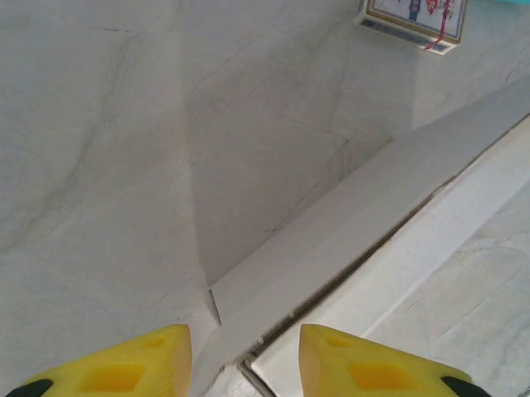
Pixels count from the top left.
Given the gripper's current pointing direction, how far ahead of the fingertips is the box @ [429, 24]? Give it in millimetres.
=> ~252 mm
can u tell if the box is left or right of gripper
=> Right
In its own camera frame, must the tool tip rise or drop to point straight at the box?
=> Up
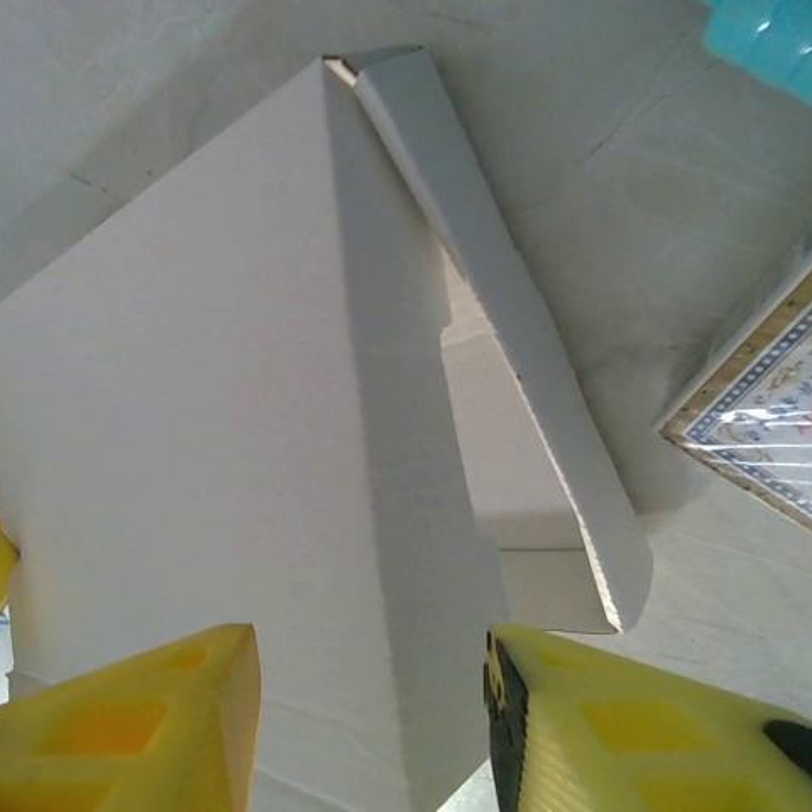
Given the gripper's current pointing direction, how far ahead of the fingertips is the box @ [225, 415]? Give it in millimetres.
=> ~61 mm
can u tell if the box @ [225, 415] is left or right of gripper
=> Left
